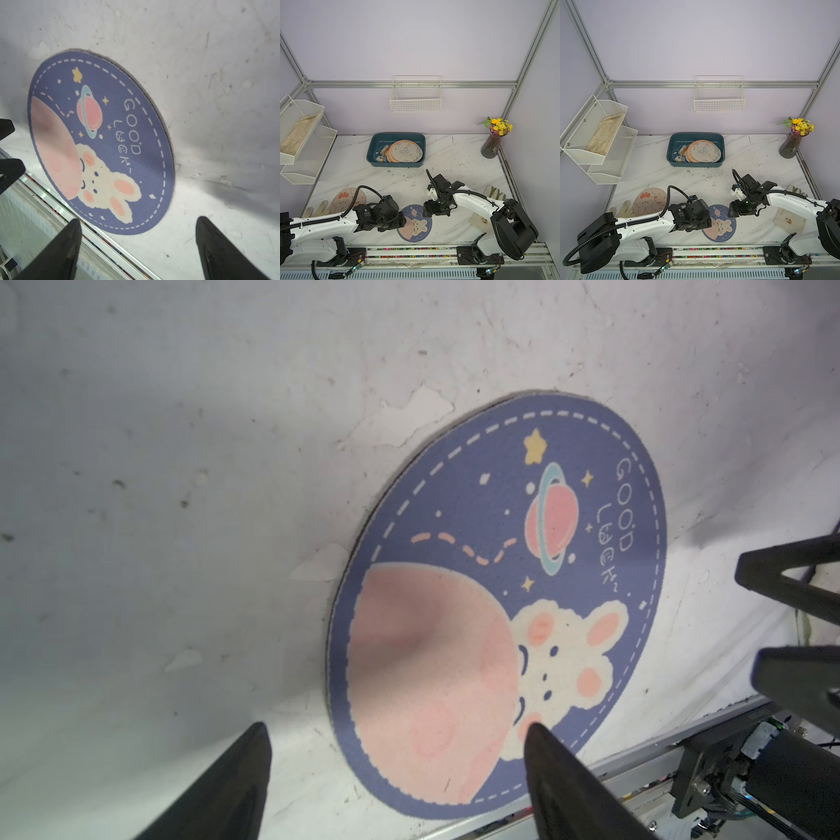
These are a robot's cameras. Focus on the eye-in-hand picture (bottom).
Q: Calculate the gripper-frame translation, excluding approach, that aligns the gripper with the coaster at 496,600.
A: 3.8 cm right, then 1.3 cm up
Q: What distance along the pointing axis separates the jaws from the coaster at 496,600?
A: 5.0 cm
